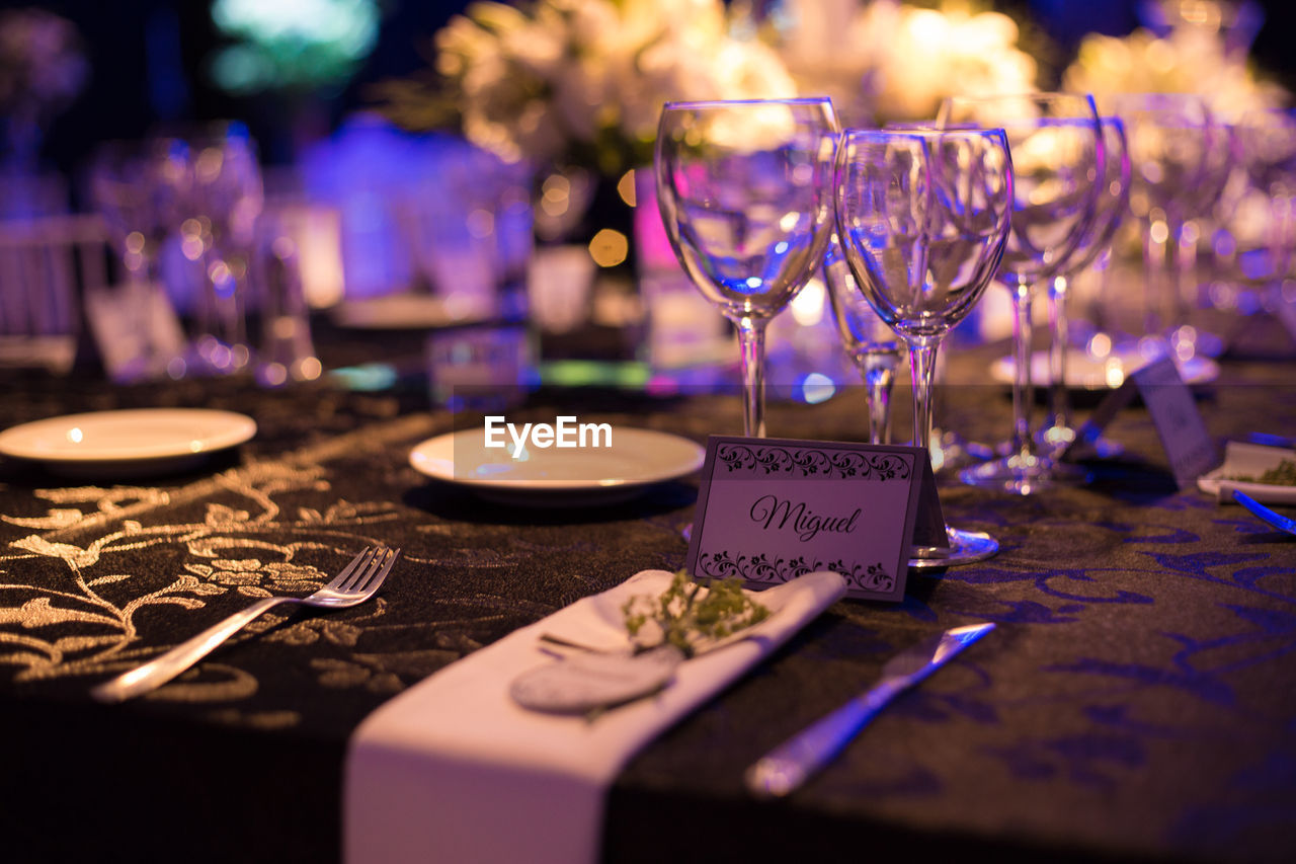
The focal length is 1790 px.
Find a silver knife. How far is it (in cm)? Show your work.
Pixel: (853, 714)
Endpoints: (752, 791), (988, 623)
Apparent span = √((988 - 752)² + (791 - 623)²) = 290 px
Real span ≈ 10.4 cm
Depth = focal length × real span / apparent span = 1790 × 10.4 / 290 = 64.2 cm
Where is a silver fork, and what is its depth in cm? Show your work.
Pixel: (212, 637)
Endpoints: (95, 697), (398, 554)
Apparent span = √((398 - 95)² + (697 - 554)²) = 335 px
Real span ≈ 13.9 cm
Depth = focal length × real span / apparent span = 1790 × 13.9 / 335 = 74.3 cm
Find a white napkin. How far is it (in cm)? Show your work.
Pixel: (518, 753)
Endpoints: (343, 835), (841, 581)
Apparent span = √((841 - 343)² + (835 - 581)²) = 559 px
Real span ≈ 20.1 cm
Depth = focal length × real span / apparent span = 1790 × 20.1 / 559 = 64.4 cm
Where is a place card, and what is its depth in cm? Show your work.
Pixel: (813, 512)
Endpoints: (697, 512), (943, 514)
Apparent span = √((943 - 697)² + (514 - 512)²) = 246 px
Real span ≈ 11.2 cm
Depth = focal length × real span / apparent span = 1790 × 11.2 / 246 = 81.5 cm
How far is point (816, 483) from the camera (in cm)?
81.2
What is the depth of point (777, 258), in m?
0.830
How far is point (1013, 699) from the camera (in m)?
0.678
